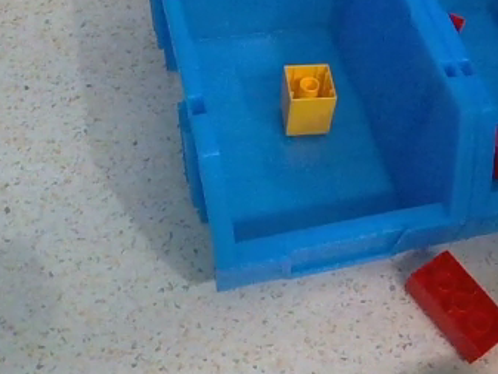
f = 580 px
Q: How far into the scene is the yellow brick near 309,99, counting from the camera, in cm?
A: Roughly 39.3 cm from the viewpoint.
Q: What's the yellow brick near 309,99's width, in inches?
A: 1.4 in, roughly.
